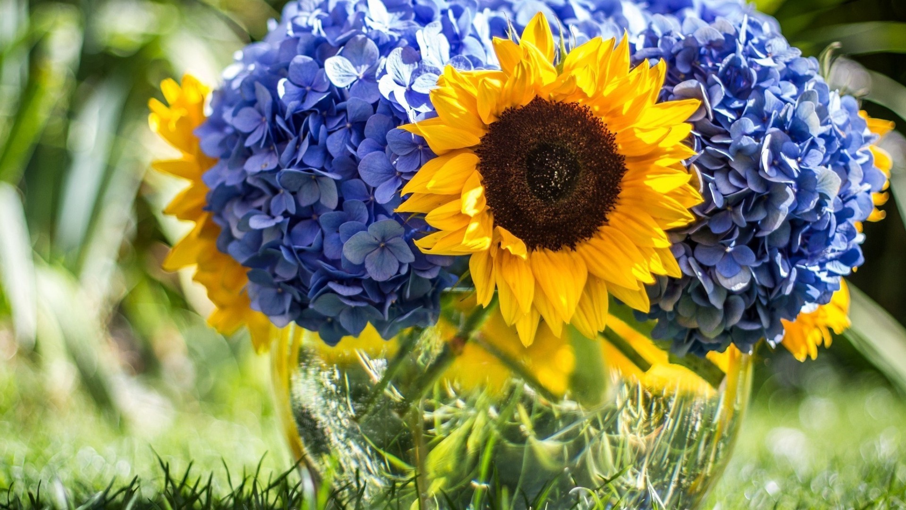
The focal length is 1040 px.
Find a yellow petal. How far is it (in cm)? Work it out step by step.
Position in the image: (560, 278)
Endpoints: (549, 250), (572, 317)
Span in the image = sqrt((572 - 549)**2 + (317 - 250)**2) = 71 px
True span ~ 3.0 cm
Distance from the camera = focal length * true span / span in the image = 1040 * 3.0 / 71 = 43.9 cm
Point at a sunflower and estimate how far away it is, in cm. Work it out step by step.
Position in the image: (555, 180)
Endpoints: (533, 19), (583, 332)
Span in the image = sqrt((583 - 533)**2 + (332 - 19)**2) = 317 px
True span ~ 13.4 cm
Distance from the camera = focal length * true span / span in the image = 1040 * 13.4 / 317 = 44.0 cm
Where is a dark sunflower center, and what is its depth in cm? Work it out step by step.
Position in the image: (550, 173)
Endpoints: (526, 105), (575, 243)
Span in the image = sqrt((575 - 526)**2 + (243 - 105)**2) = 146 px
True span ~ 6.2 cm
Distance from the camera = focal length * true span / span in the image = 1040 * 6.2 / 146 = 44.2 cm
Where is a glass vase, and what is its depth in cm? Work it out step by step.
Position in the image: (510, 416)
Endpoints: (278, 405), (738, 423)
Span in the image = sqrt((738 - 278)**2 + (423 - 405)**2) = 460 px
True span ~ 21.2 cm
Distance from the camera = focal length * true span / span in the image = 1040 * 21.2 / 460 = 47.9 cm
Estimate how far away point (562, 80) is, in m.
0.430
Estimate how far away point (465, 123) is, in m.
0.433
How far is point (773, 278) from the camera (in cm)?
46.0
